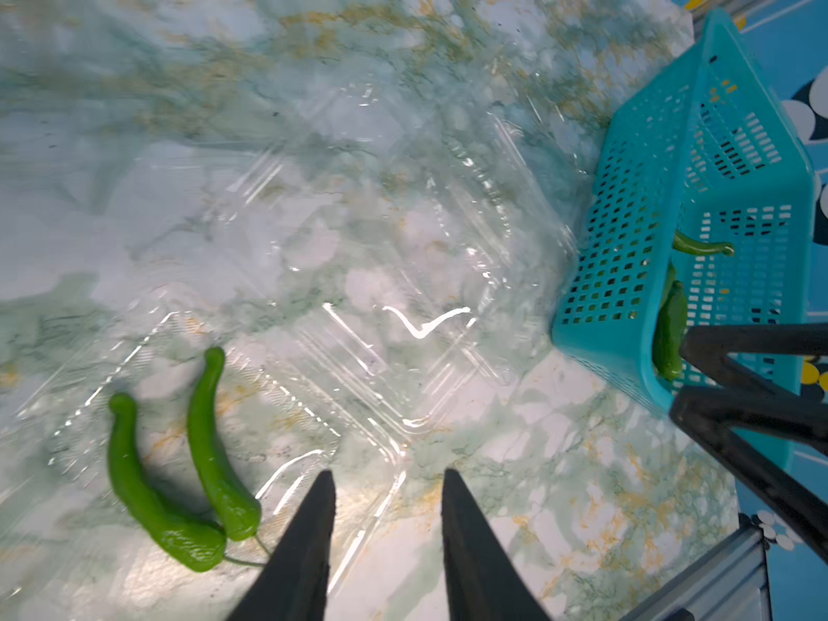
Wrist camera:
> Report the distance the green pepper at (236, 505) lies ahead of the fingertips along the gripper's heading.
About 0.064m.
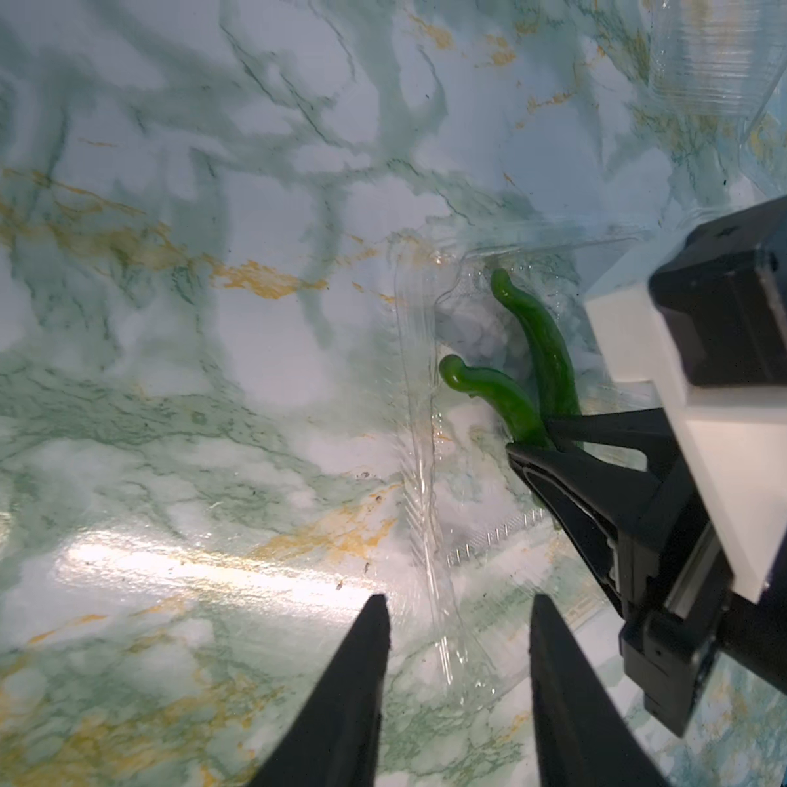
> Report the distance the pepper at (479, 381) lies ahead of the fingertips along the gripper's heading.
About 0.114m.
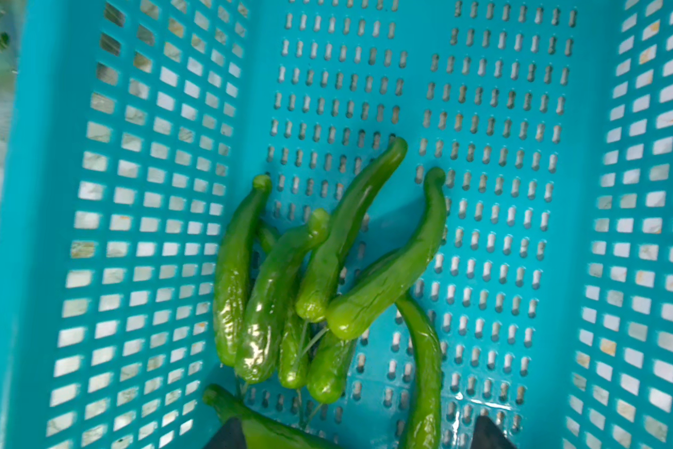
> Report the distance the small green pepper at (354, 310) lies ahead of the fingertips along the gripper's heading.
About 0.070m.
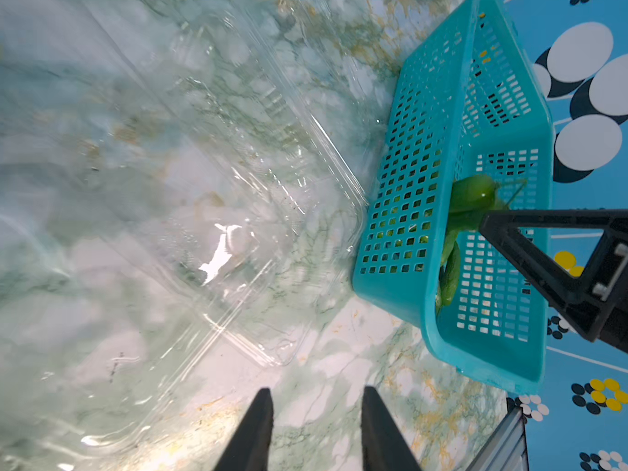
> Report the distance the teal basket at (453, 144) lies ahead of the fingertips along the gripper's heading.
About 0.173m.
